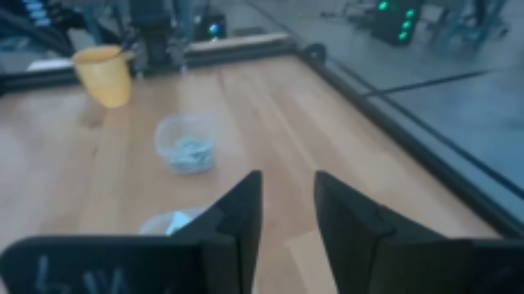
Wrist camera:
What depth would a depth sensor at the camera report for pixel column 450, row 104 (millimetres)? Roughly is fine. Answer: 2256 mm.
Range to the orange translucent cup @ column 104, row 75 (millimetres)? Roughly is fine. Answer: 489 mm.
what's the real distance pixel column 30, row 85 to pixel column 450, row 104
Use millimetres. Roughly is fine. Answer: 2716 mm.
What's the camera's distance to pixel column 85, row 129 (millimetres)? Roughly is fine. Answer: 483 mm.
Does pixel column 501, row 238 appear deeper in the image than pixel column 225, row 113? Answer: No.
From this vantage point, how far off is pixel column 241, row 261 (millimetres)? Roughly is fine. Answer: 63 mm.
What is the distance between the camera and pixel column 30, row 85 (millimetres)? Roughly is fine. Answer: 607 mm.
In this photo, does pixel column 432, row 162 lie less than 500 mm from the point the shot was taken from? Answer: Yes.
